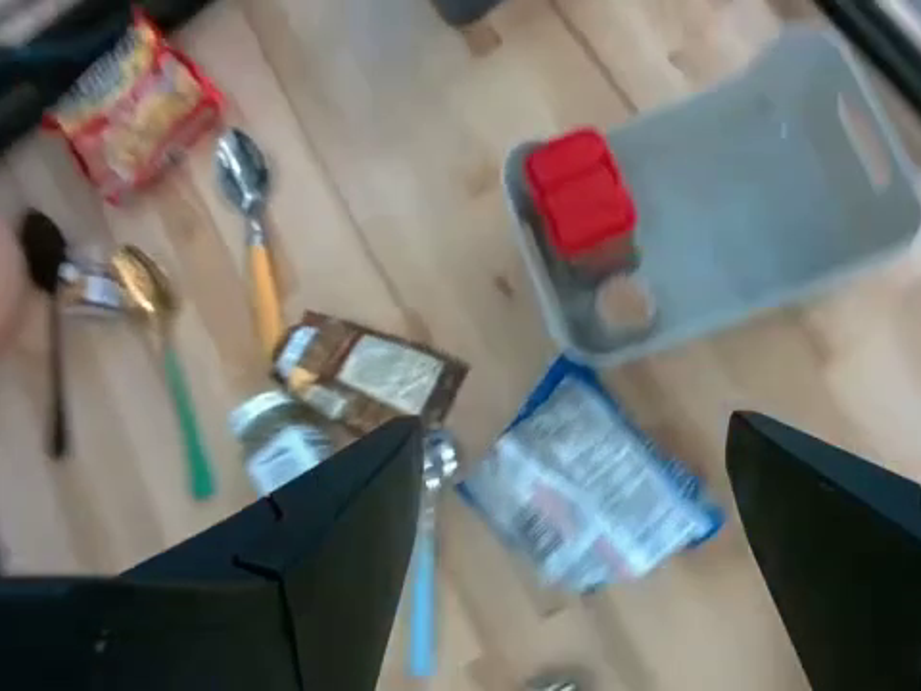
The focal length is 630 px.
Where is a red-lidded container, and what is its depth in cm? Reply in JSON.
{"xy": [582, 200], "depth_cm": 33.6}
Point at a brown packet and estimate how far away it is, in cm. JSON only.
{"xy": [361, 373], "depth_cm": 42.4}
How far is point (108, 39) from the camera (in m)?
0.521
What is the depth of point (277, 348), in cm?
41.6
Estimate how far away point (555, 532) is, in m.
0.334
